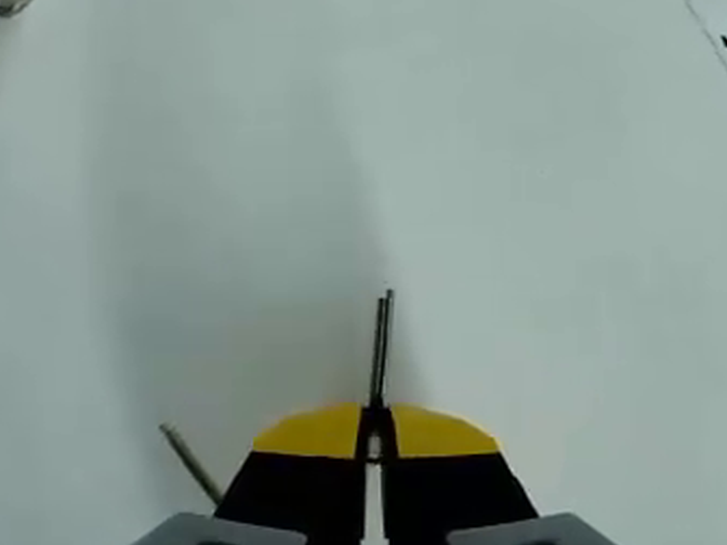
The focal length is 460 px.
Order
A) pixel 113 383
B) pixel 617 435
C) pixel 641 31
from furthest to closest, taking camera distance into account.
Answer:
pixel 641 31 > pixel 617 435 > pixel 113 383

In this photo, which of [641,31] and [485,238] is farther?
[641,31]

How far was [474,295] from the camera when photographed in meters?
0.147

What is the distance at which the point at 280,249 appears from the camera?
141 millimetres

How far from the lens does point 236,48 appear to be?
0.486ft

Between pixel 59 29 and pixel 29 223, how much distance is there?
8.4 cm

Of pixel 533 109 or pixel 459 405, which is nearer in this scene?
pixel 459 405

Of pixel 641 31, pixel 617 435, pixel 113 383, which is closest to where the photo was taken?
pixel 113 383

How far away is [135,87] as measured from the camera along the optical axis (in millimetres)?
141

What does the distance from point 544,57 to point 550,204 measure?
0.066 m

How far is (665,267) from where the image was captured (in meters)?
0.161

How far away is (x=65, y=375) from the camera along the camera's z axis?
0.124 meters

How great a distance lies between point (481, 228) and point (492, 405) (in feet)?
0.195

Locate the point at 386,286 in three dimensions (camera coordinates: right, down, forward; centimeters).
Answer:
(0.7, 0.4, 14.4)

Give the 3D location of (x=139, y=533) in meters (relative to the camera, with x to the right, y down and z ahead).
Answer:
(-0.071, 0.089, 0.120)

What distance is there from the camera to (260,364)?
135 mm

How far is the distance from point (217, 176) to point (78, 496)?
120 mm

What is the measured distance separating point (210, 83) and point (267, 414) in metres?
0.112

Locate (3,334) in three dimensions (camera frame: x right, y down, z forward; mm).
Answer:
(-122, 26, 122)

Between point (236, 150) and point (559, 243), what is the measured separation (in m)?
0.117

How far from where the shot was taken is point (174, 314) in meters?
0.133

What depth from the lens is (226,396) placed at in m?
0.132
